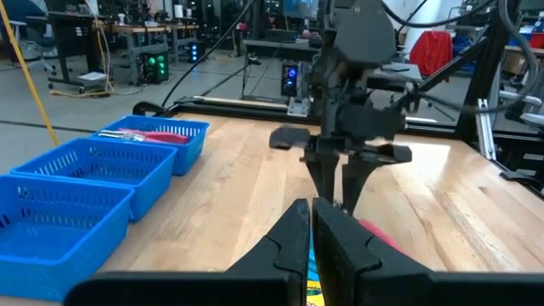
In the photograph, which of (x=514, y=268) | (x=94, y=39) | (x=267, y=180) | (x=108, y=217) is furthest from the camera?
(x=94, y=39)

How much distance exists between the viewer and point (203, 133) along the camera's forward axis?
1.620 feet

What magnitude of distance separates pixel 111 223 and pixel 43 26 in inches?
196.11

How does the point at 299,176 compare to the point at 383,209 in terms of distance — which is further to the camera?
the point at 299,176

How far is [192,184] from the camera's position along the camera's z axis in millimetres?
450

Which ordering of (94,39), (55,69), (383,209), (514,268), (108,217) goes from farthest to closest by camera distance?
(55,69) > (94,39) > (383,209) > (514,268) > (108,217)

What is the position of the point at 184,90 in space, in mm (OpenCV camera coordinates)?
(-1014, -723, 3485)

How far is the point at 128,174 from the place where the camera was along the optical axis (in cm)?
44.2

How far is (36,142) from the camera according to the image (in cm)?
244.8

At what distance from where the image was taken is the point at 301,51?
4.265 ft

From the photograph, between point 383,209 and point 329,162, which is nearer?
point 329,162

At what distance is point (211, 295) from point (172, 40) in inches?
188.57

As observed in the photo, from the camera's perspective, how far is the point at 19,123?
2.801 metres

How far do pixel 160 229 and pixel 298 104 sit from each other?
1.839 ft

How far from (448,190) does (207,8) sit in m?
4.412

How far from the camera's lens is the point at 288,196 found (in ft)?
1.418

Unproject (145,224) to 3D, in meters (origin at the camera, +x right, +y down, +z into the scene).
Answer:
(-0.152, 0.086, 0.359)

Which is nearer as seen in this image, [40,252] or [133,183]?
[40,252]

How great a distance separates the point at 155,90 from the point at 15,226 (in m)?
3.819

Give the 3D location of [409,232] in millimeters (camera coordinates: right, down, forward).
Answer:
(176, 102, 370)

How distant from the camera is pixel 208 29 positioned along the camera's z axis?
4272 mm

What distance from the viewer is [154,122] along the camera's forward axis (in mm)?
533

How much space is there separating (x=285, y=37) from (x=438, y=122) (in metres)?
0.887
